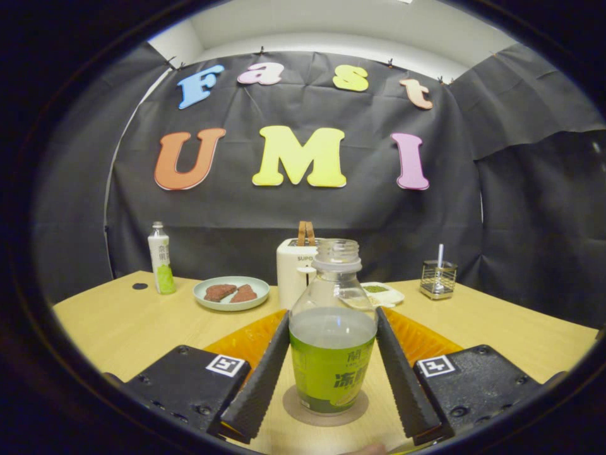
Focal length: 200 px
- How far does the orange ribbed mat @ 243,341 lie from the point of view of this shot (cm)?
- roughly 9.7 cm
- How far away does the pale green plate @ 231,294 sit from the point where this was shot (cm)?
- roughly 48.5 cm
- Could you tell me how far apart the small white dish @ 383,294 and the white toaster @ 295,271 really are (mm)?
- roughly 264 mm
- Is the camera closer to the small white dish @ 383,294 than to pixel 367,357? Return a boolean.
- false
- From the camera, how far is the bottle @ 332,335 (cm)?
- roughly 10.0 cm
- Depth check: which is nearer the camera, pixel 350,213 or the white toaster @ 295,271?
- the white toaster @ 295,271
